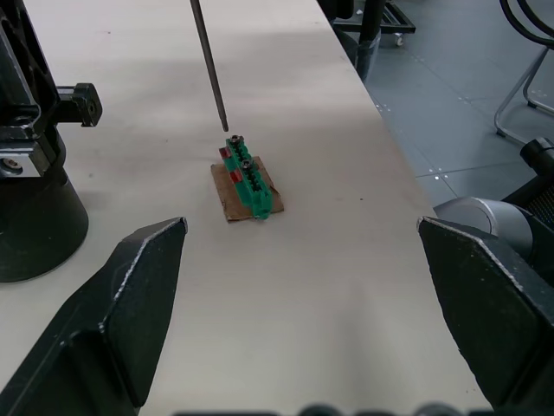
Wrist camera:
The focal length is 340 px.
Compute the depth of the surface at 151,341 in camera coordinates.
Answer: About 7.4 centimeters from the camera.
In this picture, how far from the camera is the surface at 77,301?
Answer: Depth: 6.2 centimeters.
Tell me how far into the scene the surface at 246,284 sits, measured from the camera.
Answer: It's 14.0 centimeters away.
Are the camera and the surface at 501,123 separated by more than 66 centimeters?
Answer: Yes
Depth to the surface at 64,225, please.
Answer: Depth: 13.7 centimeters.
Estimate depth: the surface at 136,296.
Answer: I'd say 6.8 centimeters.
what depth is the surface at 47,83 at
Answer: Depth: 10.6 centimeters.
